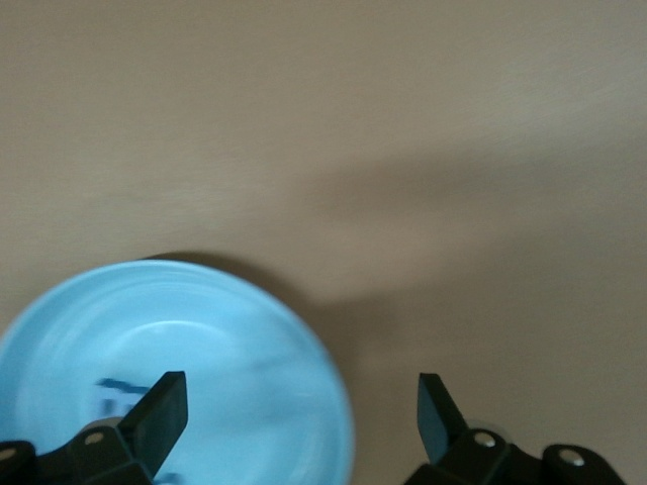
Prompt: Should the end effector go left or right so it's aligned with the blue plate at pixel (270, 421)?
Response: Left

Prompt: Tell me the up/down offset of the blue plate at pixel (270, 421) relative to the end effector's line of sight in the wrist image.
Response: Down 4.8 centimeters

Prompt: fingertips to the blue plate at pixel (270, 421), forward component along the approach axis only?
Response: Approximately 6.4 centimeters

